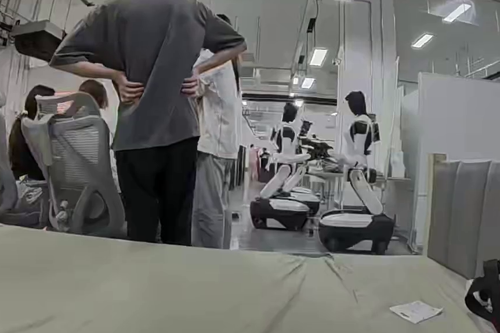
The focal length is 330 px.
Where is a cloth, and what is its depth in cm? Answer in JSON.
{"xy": [155, 178], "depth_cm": 118.4}
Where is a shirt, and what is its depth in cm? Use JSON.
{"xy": [147, 32], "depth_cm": 108.3}
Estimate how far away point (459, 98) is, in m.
2.79
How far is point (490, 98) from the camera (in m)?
2.71
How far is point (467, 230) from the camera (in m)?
0.83
